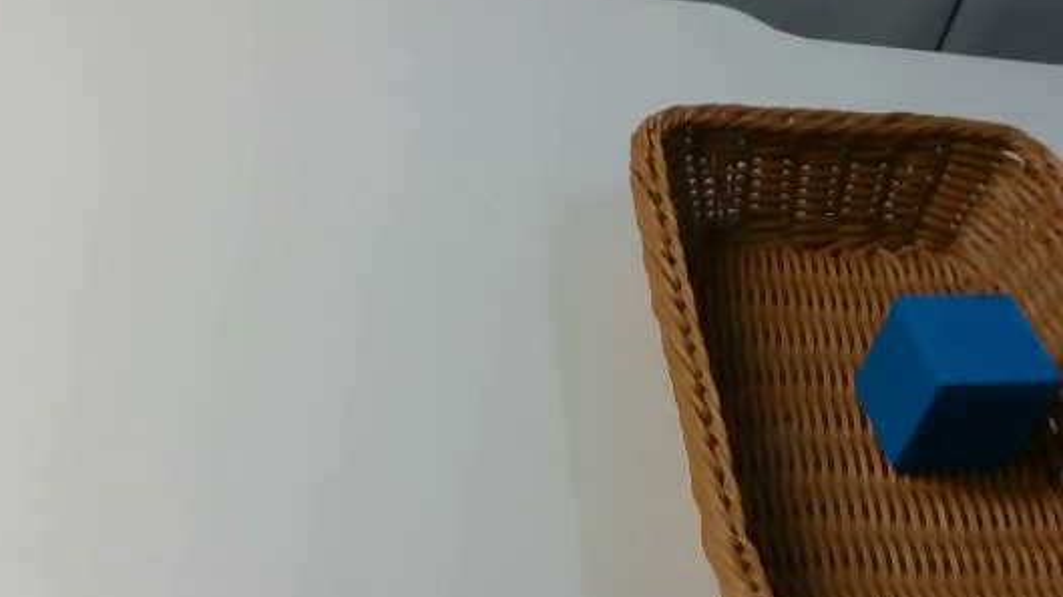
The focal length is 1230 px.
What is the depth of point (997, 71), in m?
0.74
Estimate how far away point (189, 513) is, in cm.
48.3
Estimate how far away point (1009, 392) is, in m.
0.47
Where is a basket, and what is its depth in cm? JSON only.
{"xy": [682, 338], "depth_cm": 47.9}
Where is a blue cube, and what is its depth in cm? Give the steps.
Position in the image: (957, 380)
Endpoints: (957, 294), (957, 471)
Span in the image = 471 - 294 = 177 px
True span ≈ 7.1 cm
Depth = focal length × true span / span in the image = 1230 × 7.1 / 177 = 49.3 cm
